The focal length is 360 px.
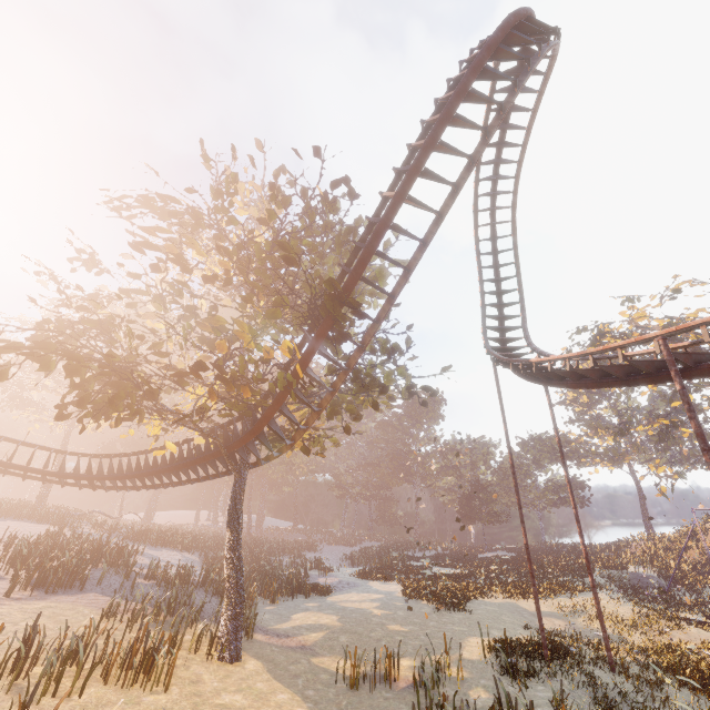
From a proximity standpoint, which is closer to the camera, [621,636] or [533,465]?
[621,636]

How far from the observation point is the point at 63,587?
50.6ft

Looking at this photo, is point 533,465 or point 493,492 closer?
point 493,492

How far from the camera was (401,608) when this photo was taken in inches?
788

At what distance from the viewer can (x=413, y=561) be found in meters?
40.4

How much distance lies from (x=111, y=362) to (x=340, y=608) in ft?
59.9

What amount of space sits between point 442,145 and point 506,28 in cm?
423

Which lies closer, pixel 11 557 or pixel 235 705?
pixel 235 705

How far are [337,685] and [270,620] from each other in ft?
24.6

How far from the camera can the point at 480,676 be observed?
38.9ft

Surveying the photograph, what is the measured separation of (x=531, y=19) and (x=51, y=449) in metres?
32.1

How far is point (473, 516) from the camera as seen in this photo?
4903cm

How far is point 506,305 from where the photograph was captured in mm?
20859

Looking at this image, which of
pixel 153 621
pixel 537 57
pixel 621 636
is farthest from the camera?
pixel 621 636

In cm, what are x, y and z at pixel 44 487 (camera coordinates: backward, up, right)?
(-3581, -1337, -3128)

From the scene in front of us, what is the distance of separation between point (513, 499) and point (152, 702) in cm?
6685

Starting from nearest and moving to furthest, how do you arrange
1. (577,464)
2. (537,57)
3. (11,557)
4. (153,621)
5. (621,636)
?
(537,57)
(153,621)
(621,636)
(11,557)
(577,464)

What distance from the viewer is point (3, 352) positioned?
10156 mm

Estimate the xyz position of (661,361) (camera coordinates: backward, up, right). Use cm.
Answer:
(-962, -17, 832)

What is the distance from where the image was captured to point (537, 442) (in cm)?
6384

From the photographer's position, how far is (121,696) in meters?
8.70

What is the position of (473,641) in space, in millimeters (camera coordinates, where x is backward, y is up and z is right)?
(-15109, -12206, 5029)

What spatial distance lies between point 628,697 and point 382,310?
1391cm
